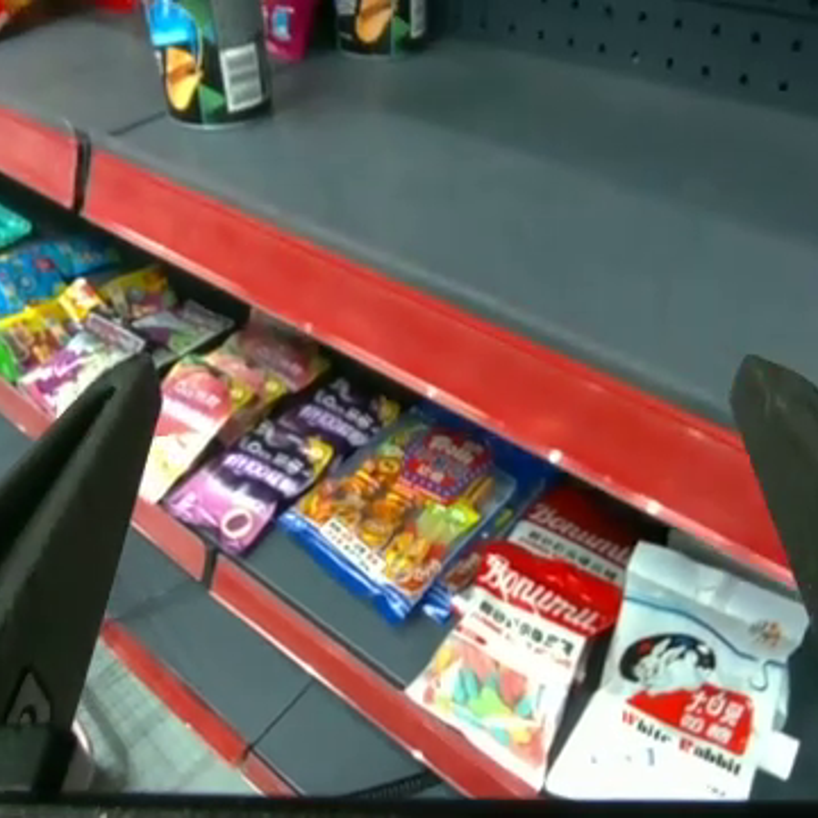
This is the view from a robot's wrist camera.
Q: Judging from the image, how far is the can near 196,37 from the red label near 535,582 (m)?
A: 0.49 m
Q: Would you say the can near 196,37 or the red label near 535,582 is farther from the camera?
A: the red label
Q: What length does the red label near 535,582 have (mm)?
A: 120 mm
